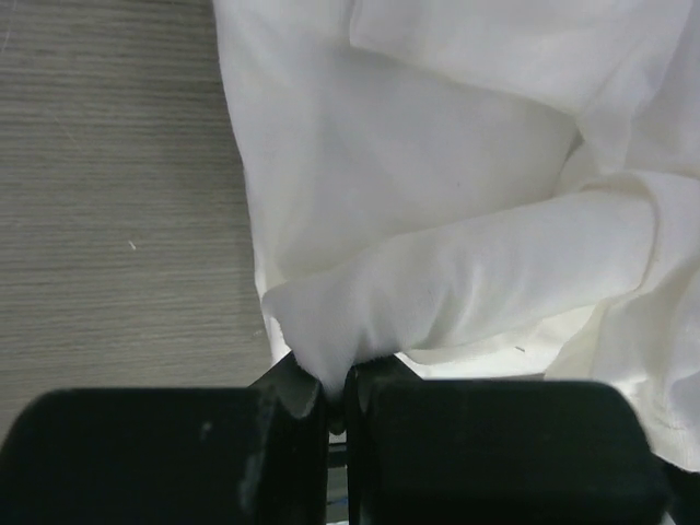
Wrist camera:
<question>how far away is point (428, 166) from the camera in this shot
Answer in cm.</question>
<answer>14.7 centimetres.</answer>
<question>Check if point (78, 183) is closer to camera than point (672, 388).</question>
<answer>No.</answer>
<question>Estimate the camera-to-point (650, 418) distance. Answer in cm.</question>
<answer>12.6 centimetres.</answer>
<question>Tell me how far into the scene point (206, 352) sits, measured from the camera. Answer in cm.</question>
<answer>20.7 centimetres.</answer>
